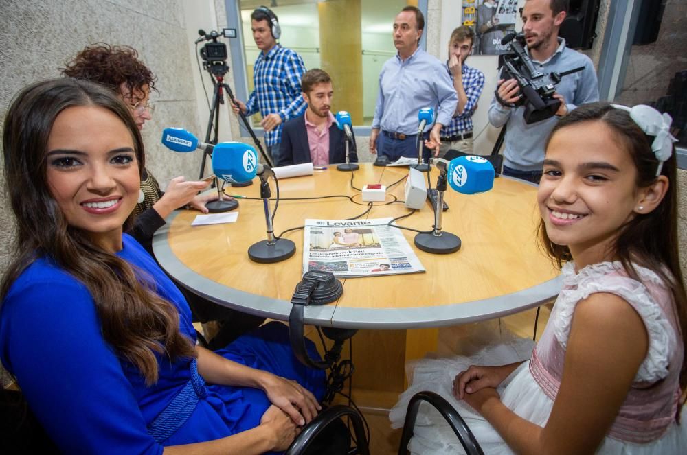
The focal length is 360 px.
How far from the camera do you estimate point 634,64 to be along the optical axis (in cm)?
239

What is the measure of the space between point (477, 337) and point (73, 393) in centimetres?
103

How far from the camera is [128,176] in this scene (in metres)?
0.70

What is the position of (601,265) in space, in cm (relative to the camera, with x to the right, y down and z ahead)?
(46, 7, 63)

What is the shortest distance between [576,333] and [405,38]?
250cm

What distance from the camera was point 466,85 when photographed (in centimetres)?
306

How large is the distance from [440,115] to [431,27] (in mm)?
1092

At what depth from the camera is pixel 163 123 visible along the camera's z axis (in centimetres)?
312

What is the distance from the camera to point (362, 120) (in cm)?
388

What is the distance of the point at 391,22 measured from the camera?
3.53 meters

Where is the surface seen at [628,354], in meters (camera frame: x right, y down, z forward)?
(0.43, 0.19, 0.54)

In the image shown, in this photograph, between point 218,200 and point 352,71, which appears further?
point 352,71

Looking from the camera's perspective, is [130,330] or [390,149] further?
[390,149]

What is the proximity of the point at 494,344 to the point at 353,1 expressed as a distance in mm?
3576

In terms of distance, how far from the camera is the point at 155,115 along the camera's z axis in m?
3.00

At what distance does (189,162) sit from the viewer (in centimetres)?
356

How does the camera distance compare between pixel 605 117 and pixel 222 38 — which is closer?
pixel 605 117

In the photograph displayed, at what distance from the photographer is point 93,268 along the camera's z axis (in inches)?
23.4

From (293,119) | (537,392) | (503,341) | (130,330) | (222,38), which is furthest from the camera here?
(222,38)

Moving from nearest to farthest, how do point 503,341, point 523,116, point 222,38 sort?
point 503,341 → point 523,116 → point 222,38

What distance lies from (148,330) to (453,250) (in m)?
0.80

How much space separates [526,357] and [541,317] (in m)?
1.22

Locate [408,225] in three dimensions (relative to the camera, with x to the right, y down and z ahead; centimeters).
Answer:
(23, -1, 126)
